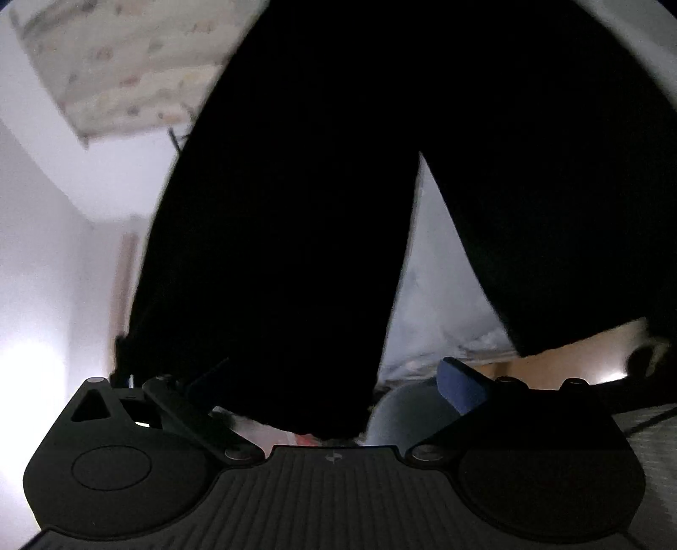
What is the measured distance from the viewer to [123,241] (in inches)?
93.01

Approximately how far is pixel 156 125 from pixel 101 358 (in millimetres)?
1934

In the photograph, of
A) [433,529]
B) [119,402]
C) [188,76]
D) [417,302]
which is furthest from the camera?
[188,76]

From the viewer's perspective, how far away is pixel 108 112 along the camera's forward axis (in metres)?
1.320

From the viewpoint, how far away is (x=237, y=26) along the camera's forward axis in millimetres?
1034

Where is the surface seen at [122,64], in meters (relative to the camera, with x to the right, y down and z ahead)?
(-1.083, -1.117, 1.061)

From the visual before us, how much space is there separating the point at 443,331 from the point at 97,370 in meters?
2.847

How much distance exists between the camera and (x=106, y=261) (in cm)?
231.7

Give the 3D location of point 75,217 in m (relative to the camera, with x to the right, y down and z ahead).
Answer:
(-2.327, -0.588, 2.111)

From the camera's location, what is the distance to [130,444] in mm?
51

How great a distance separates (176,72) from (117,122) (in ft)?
1.841

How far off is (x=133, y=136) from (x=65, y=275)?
1.500m

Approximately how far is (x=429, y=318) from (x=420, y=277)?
0.059 metres

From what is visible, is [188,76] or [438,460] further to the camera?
[188,76]

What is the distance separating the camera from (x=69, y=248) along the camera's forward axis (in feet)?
6.890

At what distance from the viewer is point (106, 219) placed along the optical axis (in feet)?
7.779

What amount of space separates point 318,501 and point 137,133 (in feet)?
7.149

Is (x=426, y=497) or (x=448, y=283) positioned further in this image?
(x=448, y=283)

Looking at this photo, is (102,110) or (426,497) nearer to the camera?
(426,497)

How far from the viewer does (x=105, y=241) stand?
235.6 centimetres

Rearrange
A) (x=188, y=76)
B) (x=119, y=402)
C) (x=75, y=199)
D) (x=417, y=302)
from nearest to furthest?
(x=119, y=402)
(x=417, y=302)
(x=188, y=76)
(x=75, y=199)

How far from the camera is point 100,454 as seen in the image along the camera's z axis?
45mm

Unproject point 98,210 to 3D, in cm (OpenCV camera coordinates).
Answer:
(-210.4, -64.5, 222.2)
